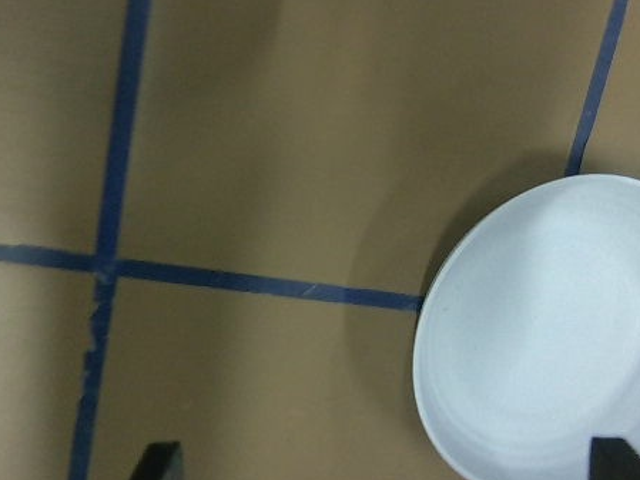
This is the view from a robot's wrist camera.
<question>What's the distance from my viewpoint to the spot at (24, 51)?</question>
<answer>30 cm.</answer>
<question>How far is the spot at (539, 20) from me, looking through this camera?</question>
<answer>35 cm.</answer>
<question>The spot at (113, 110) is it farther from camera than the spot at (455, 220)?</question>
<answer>No.</answer>
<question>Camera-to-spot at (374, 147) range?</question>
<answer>35 cm.</answer>
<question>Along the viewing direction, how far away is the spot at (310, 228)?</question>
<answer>35 cm.</answer>
